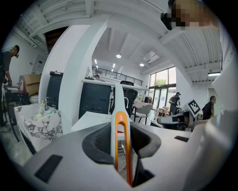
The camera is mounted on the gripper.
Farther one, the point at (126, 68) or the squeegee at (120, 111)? The point at (126, 68) sits farther back.
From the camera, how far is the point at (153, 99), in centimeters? Depth: 543.9 centimeters.
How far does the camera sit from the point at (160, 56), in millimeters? 3961 millimeters, roughly.
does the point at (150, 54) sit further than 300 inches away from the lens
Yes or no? No
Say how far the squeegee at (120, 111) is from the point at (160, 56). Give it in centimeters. That's roughly 657.8 centimeters.
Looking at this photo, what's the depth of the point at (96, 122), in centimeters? I'd say 62.2 centimeters.
